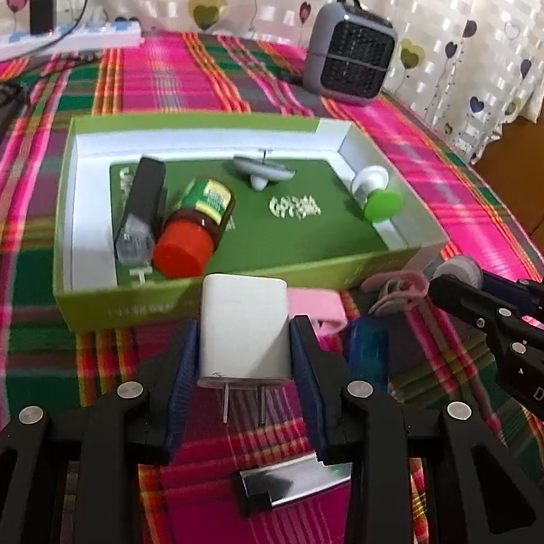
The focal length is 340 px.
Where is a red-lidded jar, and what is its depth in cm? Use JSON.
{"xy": [195, 229], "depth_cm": 16.3}
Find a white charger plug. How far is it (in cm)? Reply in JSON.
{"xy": [244, 332], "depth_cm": 11.0}
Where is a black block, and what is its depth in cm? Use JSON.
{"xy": [141, 212], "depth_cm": 16.6}
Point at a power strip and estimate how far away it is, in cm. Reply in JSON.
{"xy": [56, 38], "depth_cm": 35.4}
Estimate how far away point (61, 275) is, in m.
0.133
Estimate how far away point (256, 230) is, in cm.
21.2
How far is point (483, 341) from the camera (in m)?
0.192
